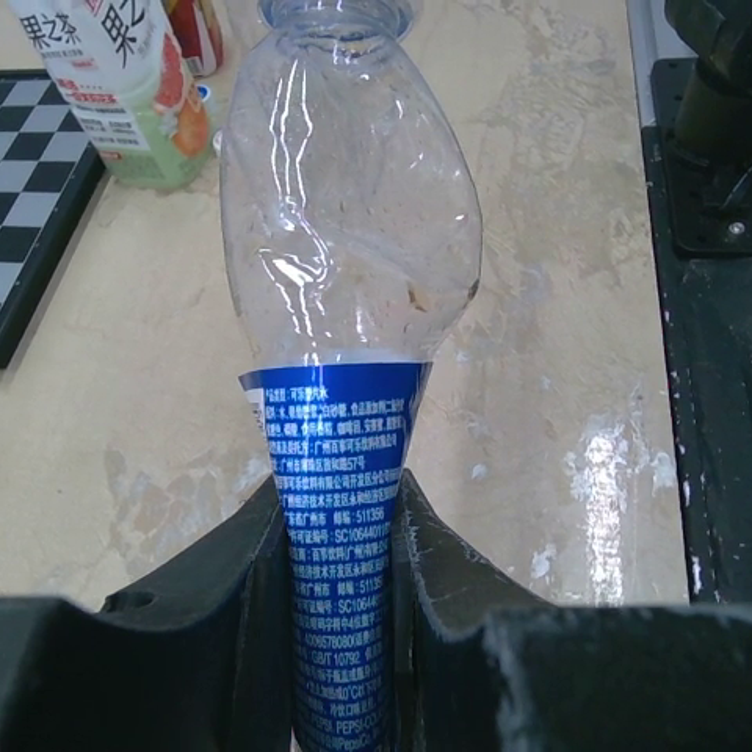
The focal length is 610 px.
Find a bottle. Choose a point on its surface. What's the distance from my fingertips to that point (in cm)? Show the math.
Where the fingertips would meet: at (345, 482), depth: about 14.8 cm
Bottle: at (110, 54), depth: about 39.0 cm
Ahead = object depth - fingertip depth = 39.0 - 14.8 = 24.2 cm
Right of the fingertips: about -16.6 cm
Down from the fingertips: about -23.5 cm
Total distance = sqrt(ahead^2 + right^2 + down^2) = sqrt(24.2^2 + (-16.6)^2 + (-23.5)^2) = 37.6 cm
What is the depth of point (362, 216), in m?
0.106
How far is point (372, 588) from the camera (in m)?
0.101
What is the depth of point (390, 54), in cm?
11.6
